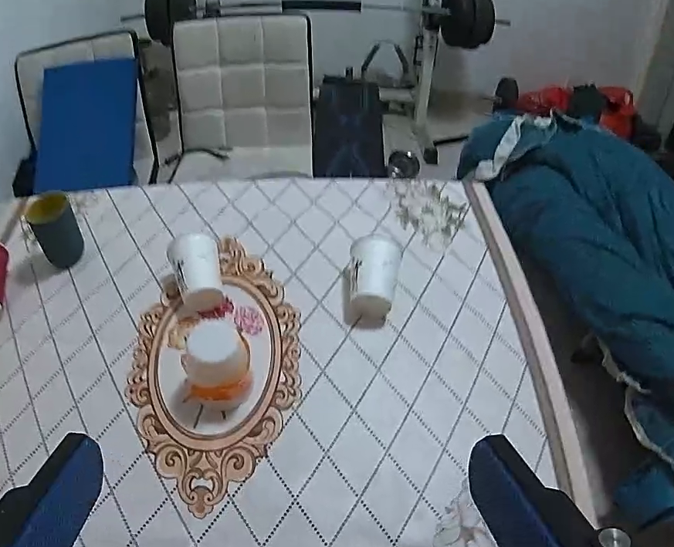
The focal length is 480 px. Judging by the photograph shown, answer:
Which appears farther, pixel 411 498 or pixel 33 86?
pixel 33 86

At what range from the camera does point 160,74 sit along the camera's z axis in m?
2.12

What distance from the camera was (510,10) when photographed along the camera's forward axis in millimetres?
2186

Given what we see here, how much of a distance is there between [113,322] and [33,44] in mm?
1259

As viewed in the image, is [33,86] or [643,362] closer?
[643,362]

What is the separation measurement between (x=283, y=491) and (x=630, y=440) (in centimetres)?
133.6

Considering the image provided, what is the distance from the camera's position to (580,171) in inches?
62.45

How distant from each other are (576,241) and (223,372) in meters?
1.28

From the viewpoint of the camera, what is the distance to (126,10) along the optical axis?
6.528 feet

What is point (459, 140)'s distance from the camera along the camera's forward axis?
2418 mm

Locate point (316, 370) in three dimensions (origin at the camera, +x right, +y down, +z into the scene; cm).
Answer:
(-2.4, 12.0, 57.8)

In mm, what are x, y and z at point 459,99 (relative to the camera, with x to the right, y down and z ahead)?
(747, -1037, 2634)

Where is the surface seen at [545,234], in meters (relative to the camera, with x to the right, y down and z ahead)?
(0.705, -0.139, 1.486)

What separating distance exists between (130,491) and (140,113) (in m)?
1.16

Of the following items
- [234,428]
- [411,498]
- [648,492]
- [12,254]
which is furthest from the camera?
[648,492]

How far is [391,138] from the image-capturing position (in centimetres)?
234.2

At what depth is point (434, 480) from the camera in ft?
1.60

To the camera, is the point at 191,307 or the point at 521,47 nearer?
the point at 191,307

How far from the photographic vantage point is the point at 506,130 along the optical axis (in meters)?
1.76

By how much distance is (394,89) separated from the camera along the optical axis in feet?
7.93

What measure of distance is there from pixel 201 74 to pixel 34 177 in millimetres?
581

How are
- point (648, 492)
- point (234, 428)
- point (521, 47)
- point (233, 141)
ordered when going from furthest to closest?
point (521, 47)
point (233, 141)
point (648, 492)
point (234, 428)

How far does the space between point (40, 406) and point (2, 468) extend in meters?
0.10
